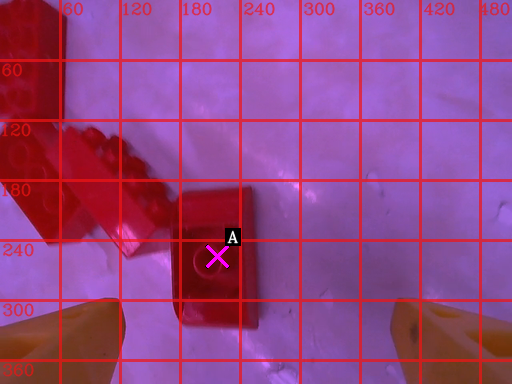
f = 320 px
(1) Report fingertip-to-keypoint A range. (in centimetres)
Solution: Around 4.4 centimeters, I'd say.
